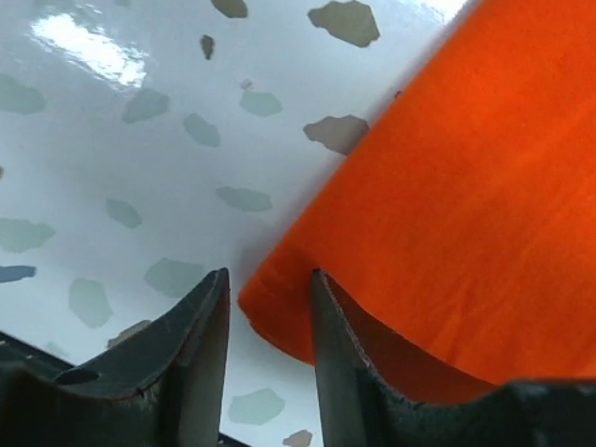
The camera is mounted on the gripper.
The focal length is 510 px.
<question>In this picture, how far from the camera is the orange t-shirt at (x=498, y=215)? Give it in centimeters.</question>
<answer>15.3</answer>
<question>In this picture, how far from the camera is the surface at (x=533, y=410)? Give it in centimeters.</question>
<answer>3.3</answer>
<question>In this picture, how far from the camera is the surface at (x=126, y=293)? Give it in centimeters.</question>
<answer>16.3</answer>
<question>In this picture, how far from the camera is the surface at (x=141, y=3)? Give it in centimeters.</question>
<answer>13.1</answer>
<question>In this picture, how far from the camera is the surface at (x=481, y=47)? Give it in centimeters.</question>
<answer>13.8</answer>
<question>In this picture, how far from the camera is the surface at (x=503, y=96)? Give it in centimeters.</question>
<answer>14.2</answer>
